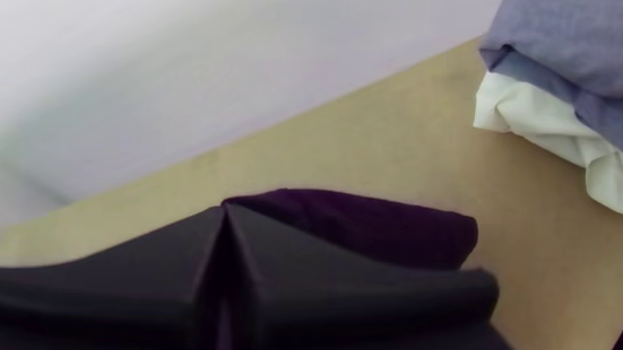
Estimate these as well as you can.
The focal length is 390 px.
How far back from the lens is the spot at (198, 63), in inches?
around 18.1 in

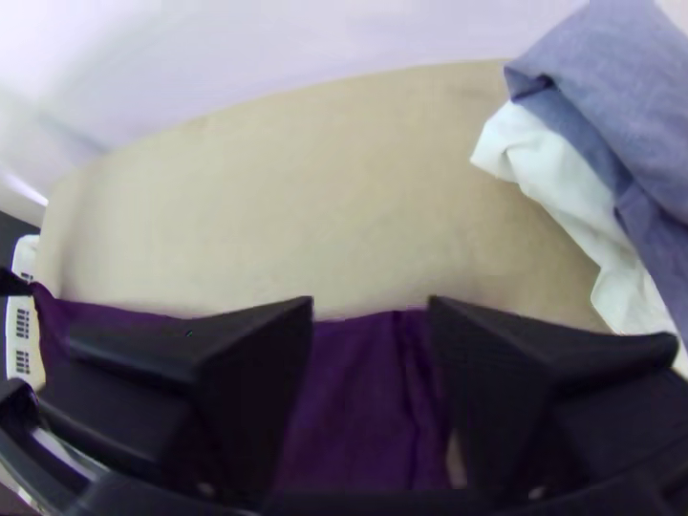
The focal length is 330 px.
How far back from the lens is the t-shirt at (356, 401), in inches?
around 8.3 in

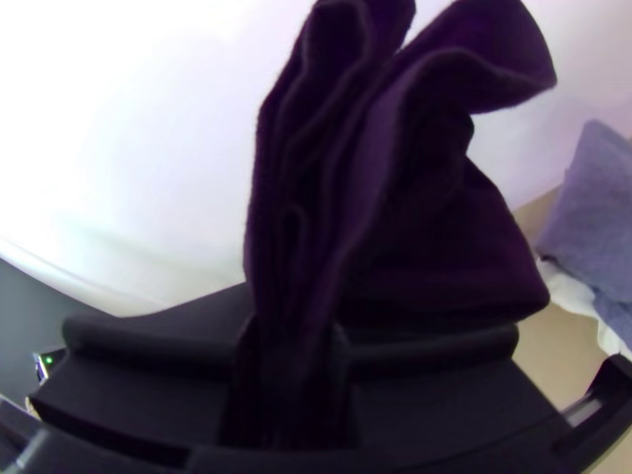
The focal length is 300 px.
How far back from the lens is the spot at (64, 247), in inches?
around 29.3 in

